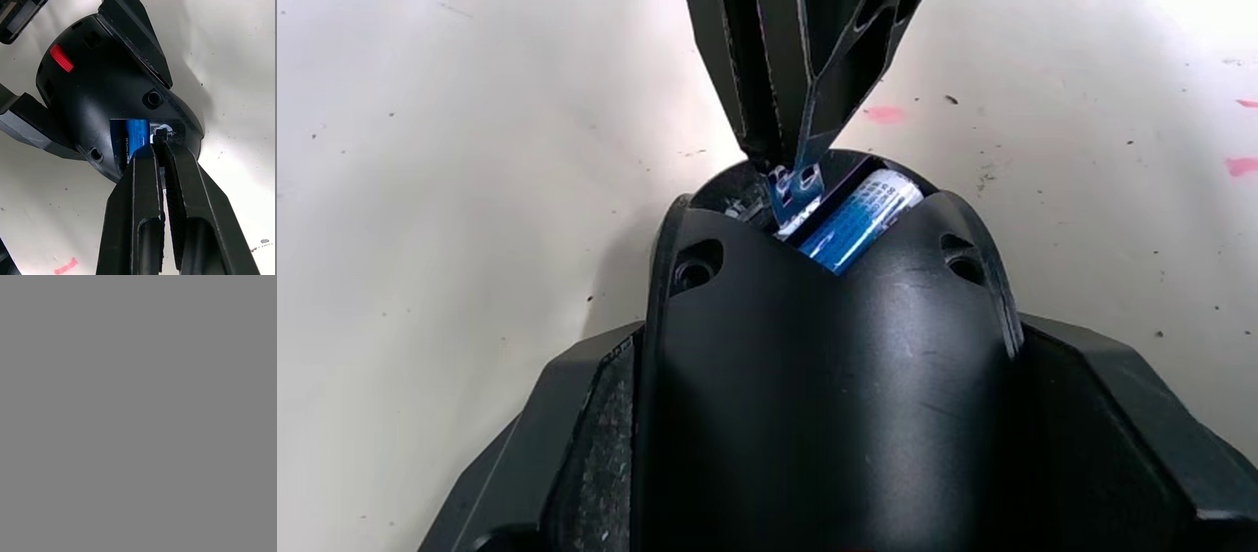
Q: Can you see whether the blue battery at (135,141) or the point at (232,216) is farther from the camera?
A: the blue battery at (135,141)
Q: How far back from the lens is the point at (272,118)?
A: About 12.1 cm.
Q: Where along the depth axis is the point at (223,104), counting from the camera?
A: About 12.6 cm.
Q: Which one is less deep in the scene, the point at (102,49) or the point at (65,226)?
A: Going with the point at (102,49).
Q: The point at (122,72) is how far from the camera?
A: The depth is 10.8 cm.
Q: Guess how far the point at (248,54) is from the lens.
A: I'd say 12.0 cm.
